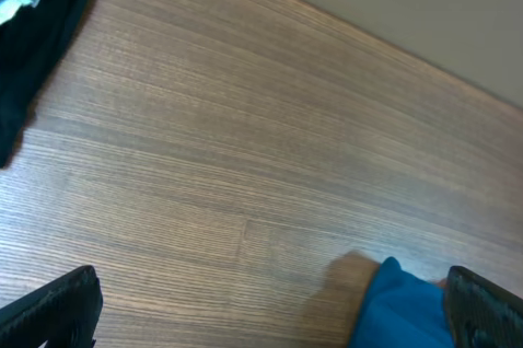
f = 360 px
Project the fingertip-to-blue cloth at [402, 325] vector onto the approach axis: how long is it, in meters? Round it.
I'd say 0.18 metres.
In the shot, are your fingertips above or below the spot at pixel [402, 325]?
The fingertips appear above the spot at pixel [402, 325] in the shot.
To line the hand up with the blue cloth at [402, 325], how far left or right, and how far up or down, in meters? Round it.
Shift 0.13 metres right and 0.24 metres down.
